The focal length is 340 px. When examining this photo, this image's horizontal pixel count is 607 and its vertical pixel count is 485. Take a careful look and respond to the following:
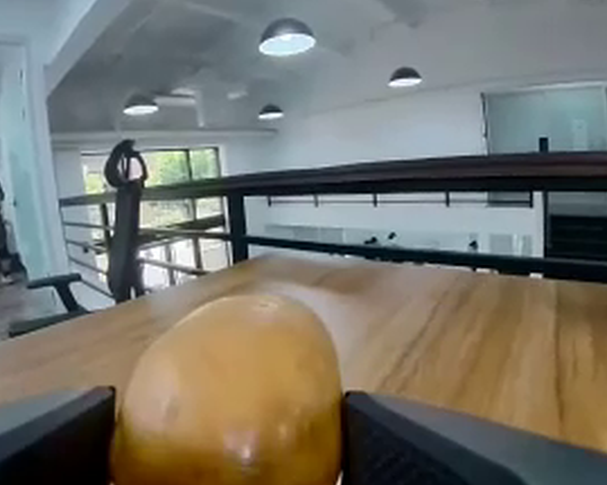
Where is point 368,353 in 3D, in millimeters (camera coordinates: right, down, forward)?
(85, 139, 426)

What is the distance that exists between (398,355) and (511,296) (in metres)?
0.268

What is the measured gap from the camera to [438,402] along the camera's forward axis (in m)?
0.324

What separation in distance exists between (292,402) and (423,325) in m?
0.447

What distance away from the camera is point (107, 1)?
1454 millimetres

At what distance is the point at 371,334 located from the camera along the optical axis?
0.470 metres

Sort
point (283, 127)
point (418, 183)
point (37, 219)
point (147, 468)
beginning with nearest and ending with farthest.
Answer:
point (147, 468)
point (418, 183)
point (37, 219)
point (283, 127)

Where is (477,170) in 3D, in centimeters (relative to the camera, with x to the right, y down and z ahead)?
(36.2, -14.4, 68.2)

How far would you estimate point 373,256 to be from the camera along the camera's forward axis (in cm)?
92.9

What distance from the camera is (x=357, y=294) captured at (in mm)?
617

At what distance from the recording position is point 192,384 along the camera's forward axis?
74 millimetres

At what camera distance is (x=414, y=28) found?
14.759 feet

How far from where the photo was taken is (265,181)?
104.0cm

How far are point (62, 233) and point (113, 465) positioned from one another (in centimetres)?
294.5

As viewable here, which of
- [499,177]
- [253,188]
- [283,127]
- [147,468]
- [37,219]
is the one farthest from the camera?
[283,127]

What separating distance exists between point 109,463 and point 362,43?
230.84 inches

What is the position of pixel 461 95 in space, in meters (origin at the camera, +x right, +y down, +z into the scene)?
(2.279, -2.012, 4.506)

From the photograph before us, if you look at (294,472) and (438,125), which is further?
(438,125)

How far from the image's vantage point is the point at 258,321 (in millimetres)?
95

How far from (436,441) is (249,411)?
4.0 cm

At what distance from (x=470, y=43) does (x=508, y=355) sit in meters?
5.206

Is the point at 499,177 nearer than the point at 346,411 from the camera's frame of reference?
No

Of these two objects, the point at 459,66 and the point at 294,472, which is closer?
the point at 294,472
